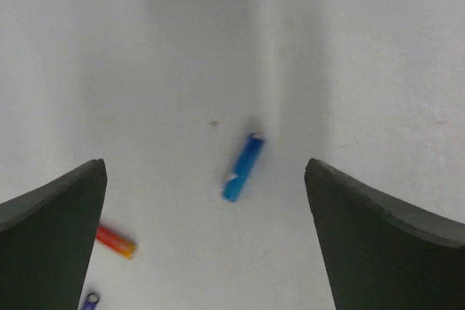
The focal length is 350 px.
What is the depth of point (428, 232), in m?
0.074
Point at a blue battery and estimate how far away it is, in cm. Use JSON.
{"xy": [238, 175], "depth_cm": 20.4}
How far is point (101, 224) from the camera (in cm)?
25.1
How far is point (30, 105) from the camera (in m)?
0.252
